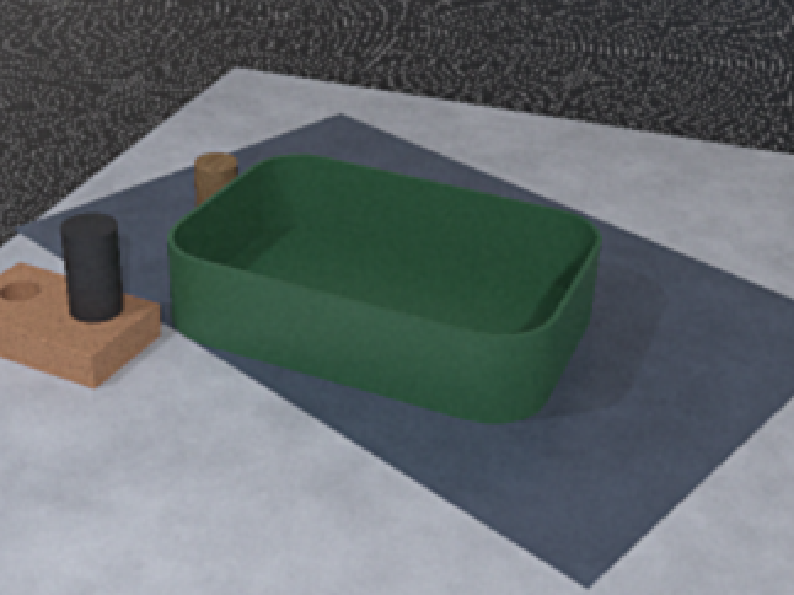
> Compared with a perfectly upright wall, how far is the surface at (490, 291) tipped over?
about 90 deg
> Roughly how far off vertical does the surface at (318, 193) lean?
about 0 deg
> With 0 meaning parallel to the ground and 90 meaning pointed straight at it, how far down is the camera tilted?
about 31 deg
